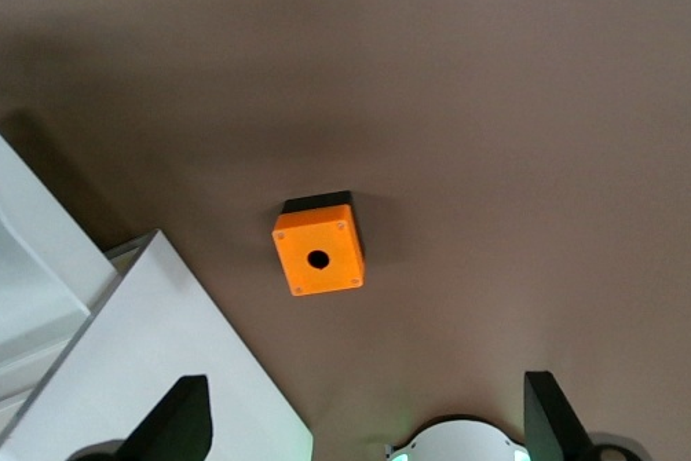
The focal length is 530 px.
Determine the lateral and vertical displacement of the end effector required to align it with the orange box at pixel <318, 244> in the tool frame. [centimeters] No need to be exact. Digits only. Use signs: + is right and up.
[-7, -3]
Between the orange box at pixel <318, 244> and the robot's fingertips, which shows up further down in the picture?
the robot's fingertips
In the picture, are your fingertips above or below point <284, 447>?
above
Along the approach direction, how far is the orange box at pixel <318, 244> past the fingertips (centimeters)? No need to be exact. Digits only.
34
